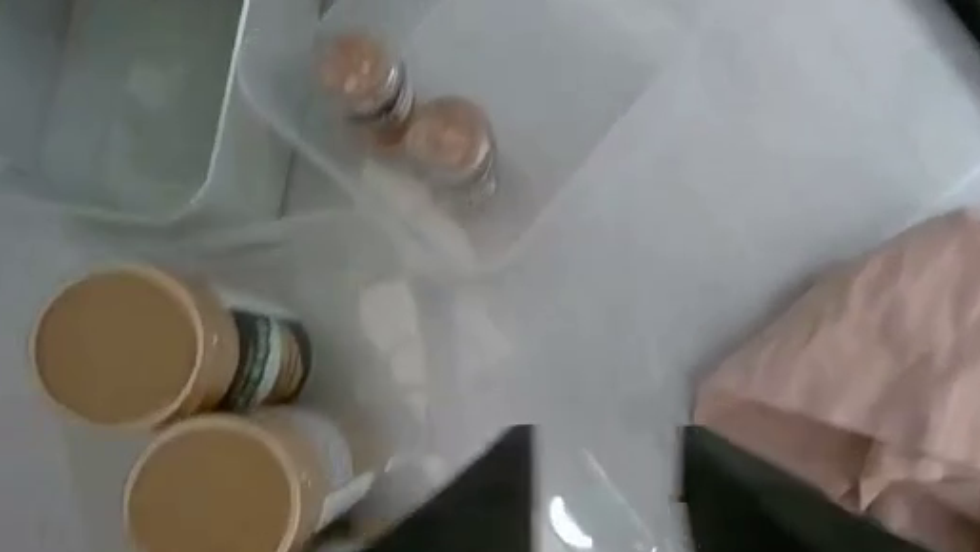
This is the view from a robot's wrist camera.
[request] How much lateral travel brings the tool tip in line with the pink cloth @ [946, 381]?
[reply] 15.7 cm right, approximately.
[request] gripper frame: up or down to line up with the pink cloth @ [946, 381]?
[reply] The gripper should go down.
